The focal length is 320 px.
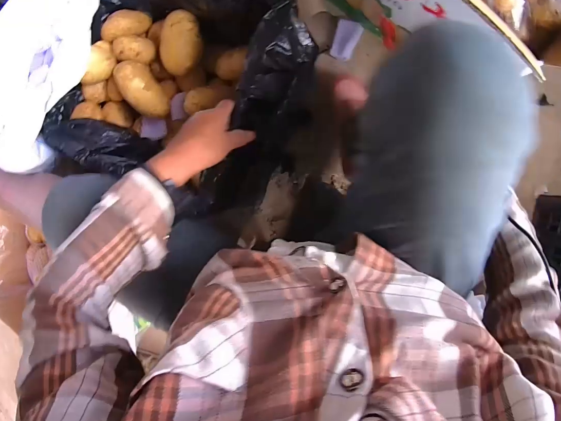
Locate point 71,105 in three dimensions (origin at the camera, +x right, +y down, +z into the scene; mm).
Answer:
(-462, -225, 554)

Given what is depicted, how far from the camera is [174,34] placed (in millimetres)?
512

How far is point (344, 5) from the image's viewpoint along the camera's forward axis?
597 mm

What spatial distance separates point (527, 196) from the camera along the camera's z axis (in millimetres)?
564

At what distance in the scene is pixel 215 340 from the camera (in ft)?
0.570

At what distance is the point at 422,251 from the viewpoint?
0.814 feet

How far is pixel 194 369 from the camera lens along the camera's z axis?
6.06 inches

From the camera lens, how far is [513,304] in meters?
0.252

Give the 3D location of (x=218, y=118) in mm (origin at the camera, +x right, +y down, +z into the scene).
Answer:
(-75, -110, 365)

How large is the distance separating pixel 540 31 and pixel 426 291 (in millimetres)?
365

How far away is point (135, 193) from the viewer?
0.287m

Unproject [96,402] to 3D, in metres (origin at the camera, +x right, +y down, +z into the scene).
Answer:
(-0.123, 0.125, 0.153)

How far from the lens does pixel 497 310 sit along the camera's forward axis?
0.875 ft
